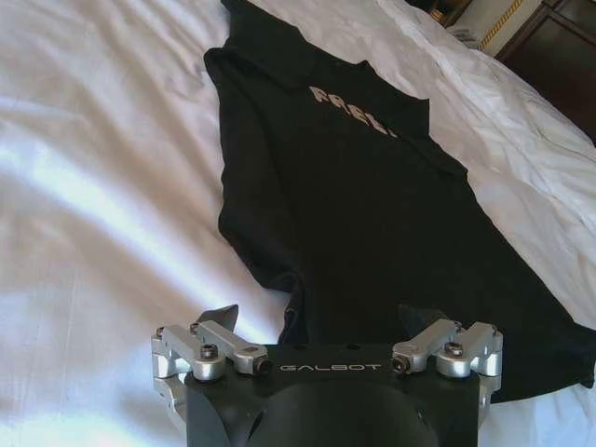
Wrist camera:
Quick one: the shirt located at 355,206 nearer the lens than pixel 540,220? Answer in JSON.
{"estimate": true}
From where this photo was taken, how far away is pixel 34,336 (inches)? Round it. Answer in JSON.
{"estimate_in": 7}
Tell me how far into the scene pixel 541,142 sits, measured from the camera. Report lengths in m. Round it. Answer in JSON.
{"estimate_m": 1.00}
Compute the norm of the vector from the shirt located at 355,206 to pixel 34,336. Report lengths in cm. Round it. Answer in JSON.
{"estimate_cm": 31}
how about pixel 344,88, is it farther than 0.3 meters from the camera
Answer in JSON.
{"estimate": true}
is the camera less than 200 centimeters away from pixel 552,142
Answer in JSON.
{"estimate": true}
